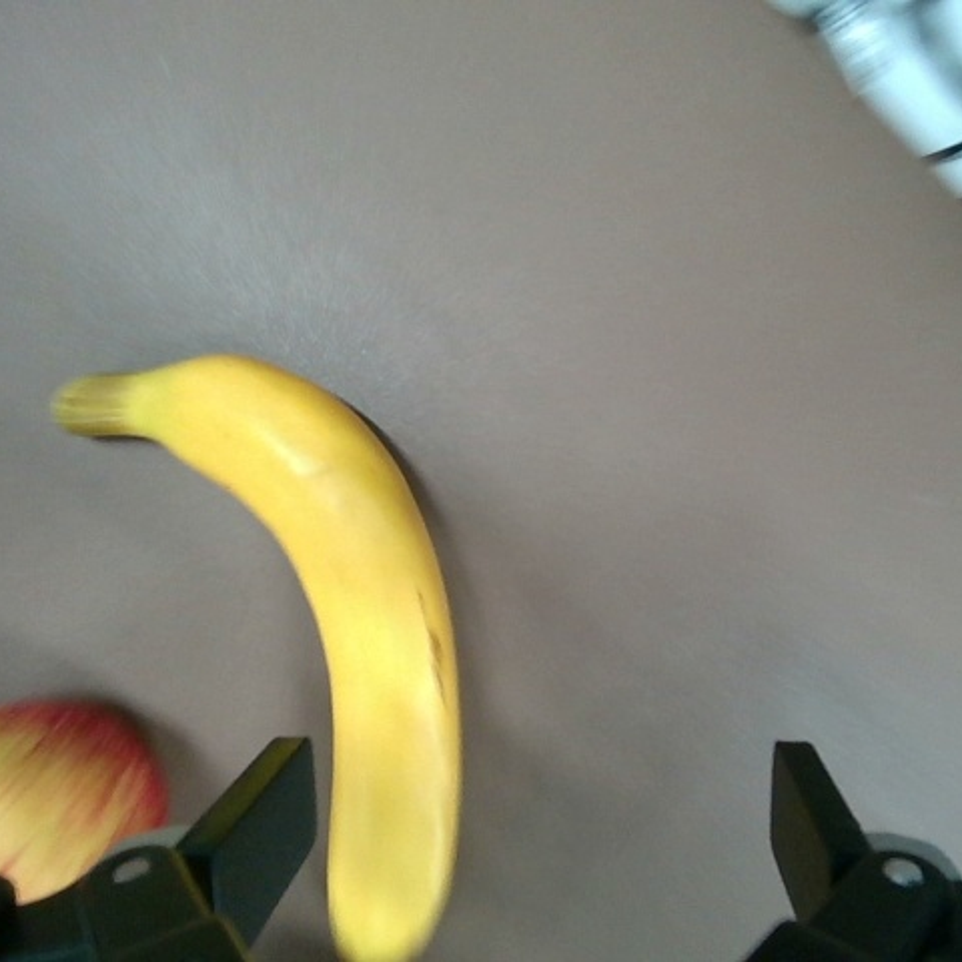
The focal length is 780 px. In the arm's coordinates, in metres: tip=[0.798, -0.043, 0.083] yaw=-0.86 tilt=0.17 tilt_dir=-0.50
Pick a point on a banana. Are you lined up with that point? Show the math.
Banana: at (257, 429)
Going straight down, the gripper lands at: (516, 677)
Gap right in the image ≈ -0.068 m
Gap up in the image ≈ 0.079 m
Image right, in the arm's axes = (cos(yaw), sin(yaw)) = (cos(-0.86), sin(-0.86)) = (0.652, -0.758)
Image up, in the arm's axes = (-sin(yaw), cos(yaw)) = (0.758, 0.652)
Move = gap right × image right + gap up × image up = -0.068 × (0.652, -0.758) + 0.079 × (0.758, 0.652) = (0.016, 0.103) m
Target = tip + move = (0.798, -0.043) + (0.016, 0.103) = (0.814, 0.060) m
Length of the move = √(0.016² + 0.103²) = 0.104 m
Lined up (within 0.02 m)? 0.104 ≥ 0.02, so no
